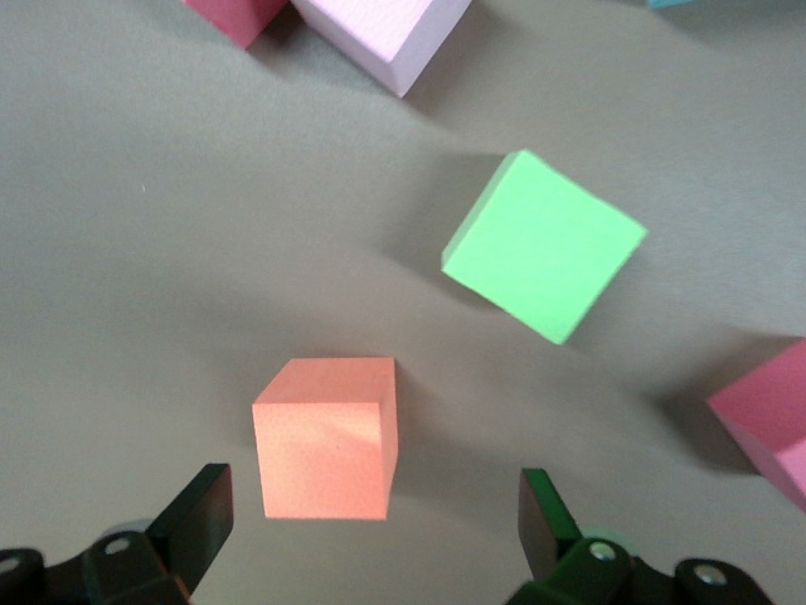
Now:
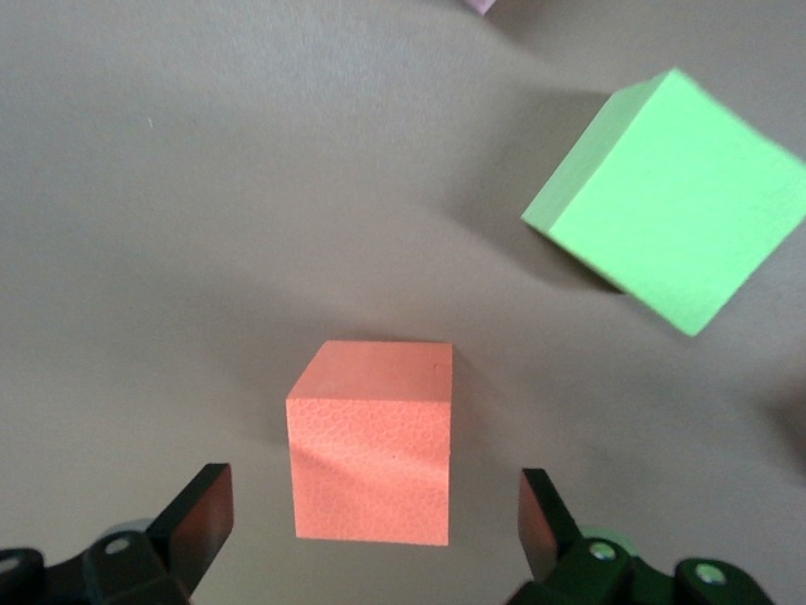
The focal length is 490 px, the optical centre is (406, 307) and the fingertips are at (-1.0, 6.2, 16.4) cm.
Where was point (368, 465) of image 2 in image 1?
[319, 455]
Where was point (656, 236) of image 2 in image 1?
[523, 270]
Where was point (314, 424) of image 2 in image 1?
[275, 423]
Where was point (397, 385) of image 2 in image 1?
[342, 391]
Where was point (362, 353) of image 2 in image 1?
[318, 367]
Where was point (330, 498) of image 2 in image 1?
[290, 484]
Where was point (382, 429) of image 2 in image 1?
[328, 425]
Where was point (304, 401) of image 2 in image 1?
[266, 405]
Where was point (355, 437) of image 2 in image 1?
[308, 433]
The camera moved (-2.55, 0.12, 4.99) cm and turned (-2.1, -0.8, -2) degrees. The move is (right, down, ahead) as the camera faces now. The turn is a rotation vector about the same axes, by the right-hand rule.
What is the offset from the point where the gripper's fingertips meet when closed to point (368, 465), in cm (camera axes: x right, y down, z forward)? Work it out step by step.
Same point in image 1: (319, 455)
Lens distortion: small
Corrected for the turn = (319, 455) rotated by (2.1, 0.8, 2) degrees = (322, 432)
Shift in x = 322 − 368 = -46 px
Pixels from centre = 322 − 406 = -84 px
Depth = (focal length × move right − pixels from centre × move ahead) ÷ shift = (490 × (-2.55) − (-84) × 4.99) ÷ (-46) = (-1249.5 − (-419.16)) ÷ (-46) = -830.34 ÷ (-46) = 18.1 cm
Right of the camera = (x − centre x) × depth ÷ focal length = (368 − 406) × 18.1 ÷ 490 = -1.4 cm
Down from the camera = (y − centre y) × depth ÷ focal length = (465 − 307) × 18.1 ÷ 490 = 5.8 cm
From the fingertips = (right, down, depth) − fingertips = (-1.4, 5.8, 18.1) − (-1.0, 6.2, 16.4) = (-0.4, -0.4, 1.7) cm
Is that point where the fingertips would close? no
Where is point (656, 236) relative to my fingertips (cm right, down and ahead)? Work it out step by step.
Same point in image 1: (523, 270)
Lens distortion: small
Corrected for the turn = (523, 270) rotated by (2.1, 0.8, 2) degrees = (532, 256)
Shift in x = 532 − 656 = -124 px
Pixels from centre = 532 − 406 = 126 px
Depth = (focal length × move right − pixels from centre × move ahead) ÷ shift = (490 × (-2.55) − 126 × 4.99) ÷ (-124) = (-1249.5 − 628.74) ÷ (-124) = -1878.24 ÷ (-124) = 15.1 cm
Right of the camera = (x − centre x) × depth ÷ focal length = (656 − 406) × 15.1 ÷ 490 = 7.7 cm
Down from the camera = (y − centre y) × depth ÷ focal length = (236 − 307) × 15.1 ÷ 490 = -2.2 cm
From the fingertips = (right, down, depth) − fingertips = (7.7, -2.2, 15.1) − (-1.0, 6.2, 16.4) = (8.7, -8.4, -1.3) cm
Is that point where the fingertips would close? no
